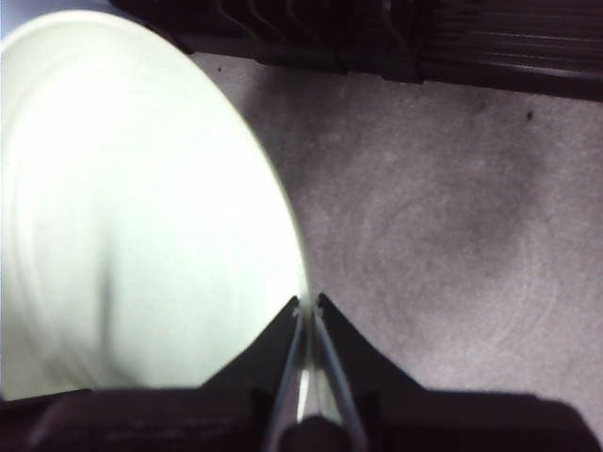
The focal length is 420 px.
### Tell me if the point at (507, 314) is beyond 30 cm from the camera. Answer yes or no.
no

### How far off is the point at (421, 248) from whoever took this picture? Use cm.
25.0 cm

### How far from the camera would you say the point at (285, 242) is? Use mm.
138 mm

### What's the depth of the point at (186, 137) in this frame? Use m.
0.152 m

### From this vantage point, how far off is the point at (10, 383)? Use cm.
19.4 cm

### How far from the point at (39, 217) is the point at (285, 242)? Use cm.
13.1 cm

